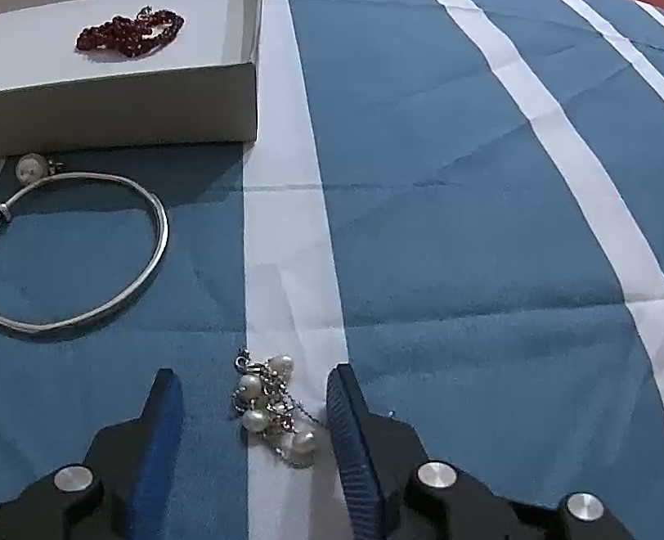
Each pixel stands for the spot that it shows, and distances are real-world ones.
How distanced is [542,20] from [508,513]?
1.124 feet

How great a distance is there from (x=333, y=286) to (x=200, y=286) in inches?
1.57

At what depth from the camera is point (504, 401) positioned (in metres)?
0.133

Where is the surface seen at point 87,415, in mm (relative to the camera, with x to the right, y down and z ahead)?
(-64, 40, 119)

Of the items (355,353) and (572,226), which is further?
(572,226)

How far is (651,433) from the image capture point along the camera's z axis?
128 mm

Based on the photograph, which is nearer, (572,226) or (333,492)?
(333,492)

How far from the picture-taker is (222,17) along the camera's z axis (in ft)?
0.857

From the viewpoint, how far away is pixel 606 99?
0.245 metres

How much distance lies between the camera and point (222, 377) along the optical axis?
0.131 m

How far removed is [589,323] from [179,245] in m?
0.137

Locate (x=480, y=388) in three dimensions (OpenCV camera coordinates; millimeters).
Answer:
(42, 33, 135)

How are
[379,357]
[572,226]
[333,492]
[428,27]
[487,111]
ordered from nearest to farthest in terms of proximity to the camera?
1. [333,492]
2. [379,357]
3. [572,226]
4. [487,111]
5. [428,27]

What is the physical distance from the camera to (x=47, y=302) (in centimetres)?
13.9

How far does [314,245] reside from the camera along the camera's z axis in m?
0.162

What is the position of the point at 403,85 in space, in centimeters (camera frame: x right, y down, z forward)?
(3.6, -8.6, 22.7)

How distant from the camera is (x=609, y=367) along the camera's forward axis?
14.1 cm

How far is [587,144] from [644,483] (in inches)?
6.11

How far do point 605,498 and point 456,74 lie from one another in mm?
204

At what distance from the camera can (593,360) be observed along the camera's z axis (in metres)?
0.143

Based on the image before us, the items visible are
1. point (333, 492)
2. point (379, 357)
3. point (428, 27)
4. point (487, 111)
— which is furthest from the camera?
point (428, 27)

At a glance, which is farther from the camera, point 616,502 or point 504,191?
point 504,191

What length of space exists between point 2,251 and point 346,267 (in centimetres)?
11.9
